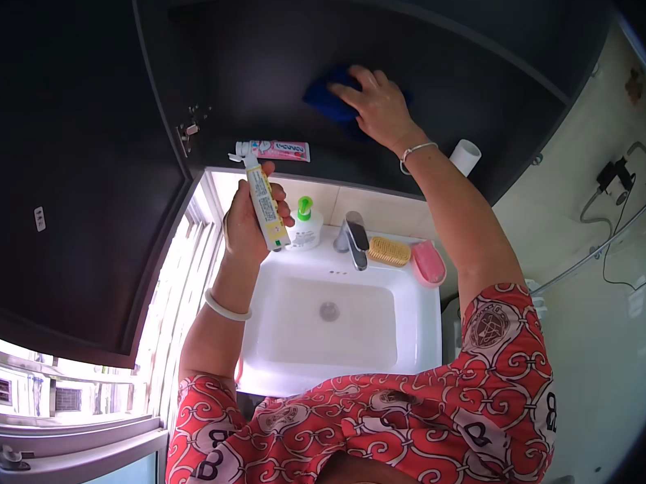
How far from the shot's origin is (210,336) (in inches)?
11.66

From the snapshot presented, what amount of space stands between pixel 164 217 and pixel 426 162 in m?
0.395

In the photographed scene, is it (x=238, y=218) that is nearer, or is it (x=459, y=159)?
(x=238, y=218)

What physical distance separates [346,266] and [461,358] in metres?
0.493

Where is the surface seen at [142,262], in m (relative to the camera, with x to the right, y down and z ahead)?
(-0.263, 0.031, 0.298)

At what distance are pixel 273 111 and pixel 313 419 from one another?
19.61 inches

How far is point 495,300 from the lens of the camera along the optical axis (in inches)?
8.75

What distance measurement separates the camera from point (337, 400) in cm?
30.2

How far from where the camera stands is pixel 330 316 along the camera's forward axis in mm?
721

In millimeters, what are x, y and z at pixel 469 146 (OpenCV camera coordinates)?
(276, -175, 388)

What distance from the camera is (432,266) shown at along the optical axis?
2.192 ft

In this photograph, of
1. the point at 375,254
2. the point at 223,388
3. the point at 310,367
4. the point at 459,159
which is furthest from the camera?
the point at 375,254

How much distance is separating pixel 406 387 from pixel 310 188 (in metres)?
0.504

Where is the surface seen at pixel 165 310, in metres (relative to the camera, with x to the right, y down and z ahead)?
(-0.444, 0.199, 0.595)

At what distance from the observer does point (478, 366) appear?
19.9 centimetres

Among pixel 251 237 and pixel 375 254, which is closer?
pixel 251 237

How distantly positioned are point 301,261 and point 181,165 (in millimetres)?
422

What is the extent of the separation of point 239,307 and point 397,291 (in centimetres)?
52.6

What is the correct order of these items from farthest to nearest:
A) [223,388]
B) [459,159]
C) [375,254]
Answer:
1. [375,254]
2. [459,159]
3. [223,388]

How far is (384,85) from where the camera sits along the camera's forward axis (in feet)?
0.994

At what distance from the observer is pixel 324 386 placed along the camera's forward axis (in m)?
0.469

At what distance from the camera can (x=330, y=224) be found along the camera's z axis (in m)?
0.726

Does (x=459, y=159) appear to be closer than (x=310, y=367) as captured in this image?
Yes
